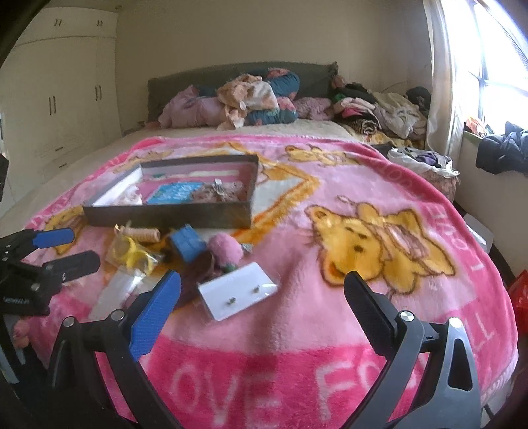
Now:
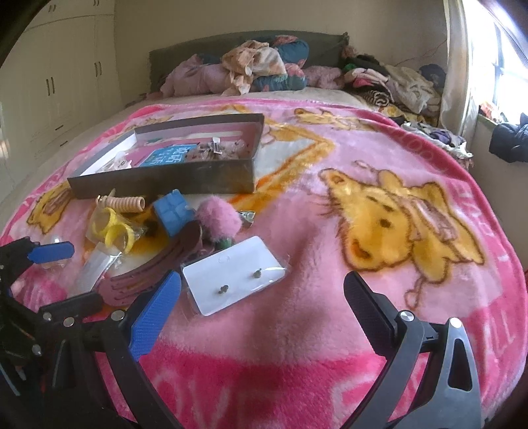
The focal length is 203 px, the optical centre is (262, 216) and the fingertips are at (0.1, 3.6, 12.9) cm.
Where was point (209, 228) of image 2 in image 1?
[218, 256]
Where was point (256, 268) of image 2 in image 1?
[255, 285]
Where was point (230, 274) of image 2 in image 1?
[236, 289]
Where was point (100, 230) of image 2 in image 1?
[121, 256]
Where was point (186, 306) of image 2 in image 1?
[203, 314]
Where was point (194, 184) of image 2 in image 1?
[202, 221]
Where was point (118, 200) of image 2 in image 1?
[136, 231]
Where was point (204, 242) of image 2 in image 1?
[214, 267]
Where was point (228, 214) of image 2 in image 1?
[233, 245]
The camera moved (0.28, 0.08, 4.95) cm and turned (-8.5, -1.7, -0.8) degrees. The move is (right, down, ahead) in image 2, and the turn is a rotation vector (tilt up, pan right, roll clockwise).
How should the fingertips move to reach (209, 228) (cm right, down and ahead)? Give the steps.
Match in image 1: (218, 256)
Lens distortion: small
Corrected for the turn = (218, 256) rotated by (8.5, 1.7, 0.8) degrees = (225, 225)
Disparity in x = 225 − 209 = 16 px
Pixels from centre = 225 − 262 = -37 px
Depth = (focal length × move right − pixels from centre × move ahead) ÷ disparity = (203 × 0.28 − (-37) × 4.95) ÷ 16 = (56.84 − (-183.15)) ÷ 16 = 239.99 ÷ 16 = 15.0 cm
Right of the camera ≈ -4.1 cm
Down from the camera ≈ 0.9 cm
From the fingertips = (right, down, depth) − fingertips = (-4.1, 0.9, 15.0) − (0.1, 3.6, 12.9) = (-4.2, -2.7, 2.1) cm
Between the fingers? no
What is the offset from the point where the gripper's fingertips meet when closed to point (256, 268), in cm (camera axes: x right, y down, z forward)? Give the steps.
Match in image 1: (255, 285)
Lens distortion: too large to triangulate
Estimated depth ≈ 13.2 cm
Right of the camera = (x − centre x) × depth ÷ focal length = (256 − 262) × 13.2 ÷ 203 = -0.4 cm
Down from the camera = (y − centre y) × depth ÷ focal length = (268 − 216) × 13.2 ÷ 203 = 3.4 cm
From the fingertips = (right, down, depth) − fingertips = (-0.4, 3.4, 13.2) − (0.1, 3.6, 12.9) = (-0.5, -0.2, 0.3) cm
Between the fingers? yes
